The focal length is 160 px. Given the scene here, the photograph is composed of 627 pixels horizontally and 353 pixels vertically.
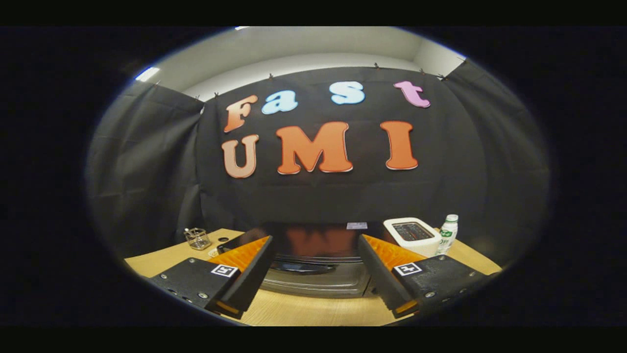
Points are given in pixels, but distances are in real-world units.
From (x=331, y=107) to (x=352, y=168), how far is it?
0.40 m

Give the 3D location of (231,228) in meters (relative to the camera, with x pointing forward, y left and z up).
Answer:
(0.969, 0.606, -0.364)

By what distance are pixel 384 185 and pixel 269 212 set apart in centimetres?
65.5

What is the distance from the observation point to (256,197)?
899mm

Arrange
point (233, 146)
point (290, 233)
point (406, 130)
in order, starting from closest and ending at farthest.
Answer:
point (290, 233) → point (406, 130) → point (233, 146)

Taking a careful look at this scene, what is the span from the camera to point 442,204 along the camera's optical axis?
26.73 inches

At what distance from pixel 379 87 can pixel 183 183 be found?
144.6cm

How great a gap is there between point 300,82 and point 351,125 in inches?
18.05

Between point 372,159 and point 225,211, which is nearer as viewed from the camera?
point 372,159

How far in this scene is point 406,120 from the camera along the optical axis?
689 mm

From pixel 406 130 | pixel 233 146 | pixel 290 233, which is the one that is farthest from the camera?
pixel 233 146

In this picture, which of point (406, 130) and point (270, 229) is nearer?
point (270, 229)

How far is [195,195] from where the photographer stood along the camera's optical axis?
0.91 m

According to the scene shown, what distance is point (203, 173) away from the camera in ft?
3.14

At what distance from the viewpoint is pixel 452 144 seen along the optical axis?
0.63 metres

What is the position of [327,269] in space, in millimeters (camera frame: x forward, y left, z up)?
(247, -17, -178)

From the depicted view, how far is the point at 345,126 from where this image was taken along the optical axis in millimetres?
758

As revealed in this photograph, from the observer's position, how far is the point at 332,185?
0.80m

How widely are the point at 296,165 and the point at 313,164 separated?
9.3cm

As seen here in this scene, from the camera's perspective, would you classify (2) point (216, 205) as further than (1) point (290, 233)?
Yes

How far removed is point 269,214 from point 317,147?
0.52m

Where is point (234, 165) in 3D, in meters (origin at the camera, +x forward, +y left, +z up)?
(0.909, 0.521, 0.123)

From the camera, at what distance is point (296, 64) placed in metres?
0.83
